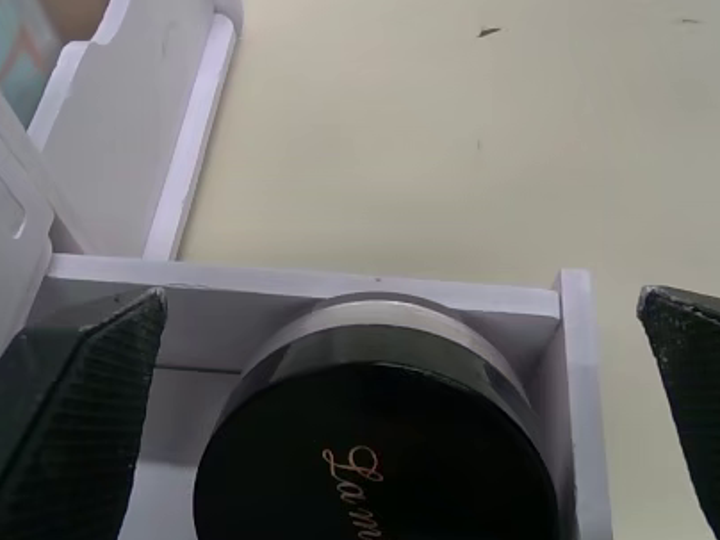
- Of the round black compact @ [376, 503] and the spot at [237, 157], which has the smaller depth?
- The nearer one is the round black compact @ [376, 503].
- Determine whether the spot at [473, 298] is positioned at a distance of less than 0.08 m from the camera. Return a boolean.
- false
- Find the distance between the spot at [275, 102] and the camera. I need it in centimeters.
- Maybe 21.7 cm.
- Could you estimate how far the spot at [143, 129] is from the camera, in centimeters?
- Roughly 16.7 cm.
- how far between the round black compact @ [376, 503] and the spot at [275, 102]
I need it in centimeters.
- Roughly 15.1 cm.
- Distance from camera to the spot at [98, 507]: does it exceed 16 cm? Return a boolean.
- false
